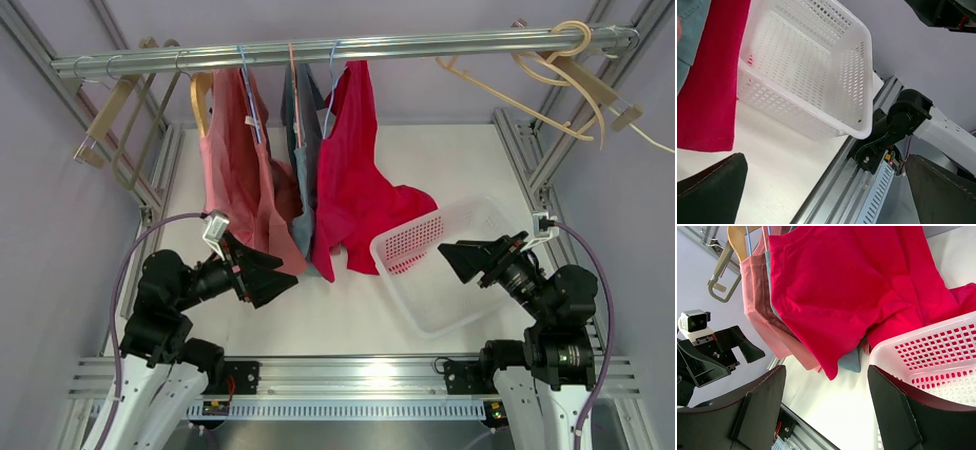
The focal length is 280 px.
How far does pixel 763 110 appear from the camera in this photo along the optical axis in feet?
1.507

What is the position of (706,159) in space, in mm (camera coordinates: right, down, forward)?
(-164, 65, 380)

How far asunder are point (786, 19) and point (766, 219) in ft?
1.466

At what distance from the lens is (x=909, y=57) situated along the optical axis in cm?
83.0

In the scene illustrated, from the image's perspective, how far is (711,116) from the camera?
25.9 centimetres

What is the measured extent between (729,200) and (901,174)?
0.567m

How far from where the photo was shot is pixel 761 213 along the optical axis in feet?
1.273

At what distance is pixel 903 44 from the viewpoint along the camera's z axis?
817 millimetres

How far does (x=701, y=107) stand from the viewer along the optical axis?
0.819ft

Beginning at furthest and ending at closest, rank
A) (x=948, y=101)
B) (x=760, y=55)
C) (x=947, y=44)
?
(x=948, y=101), (x=947, y=44), (x=760, y=55)

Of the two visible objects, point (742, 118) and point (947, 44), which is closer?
point (742, 118)

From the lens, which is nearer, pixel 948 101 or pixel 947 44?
pixel 947 44

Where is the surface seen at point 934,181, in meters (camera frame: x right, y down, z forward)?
(0.042, 0.027, 0.108)

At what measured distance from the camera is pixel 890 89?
2.693 ft

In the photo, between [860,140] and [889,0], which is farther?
[889,0]

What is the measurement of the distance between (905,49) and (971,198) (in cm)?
79.3

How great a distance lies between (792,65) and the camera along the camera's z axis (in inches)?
23.30

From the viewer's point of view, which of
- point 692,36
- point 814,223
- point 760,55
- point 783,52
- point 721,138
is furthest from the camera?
point 783,52

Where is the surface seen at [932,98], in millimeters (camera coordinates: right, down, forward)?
(328, -41, 861)

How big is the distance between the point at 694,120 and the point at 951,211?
0.234m

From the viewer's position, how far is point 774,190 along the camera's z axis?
420 millimetres

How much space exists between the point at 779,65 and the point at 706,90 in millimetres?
334

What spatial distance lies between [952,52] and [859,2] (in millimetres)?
294
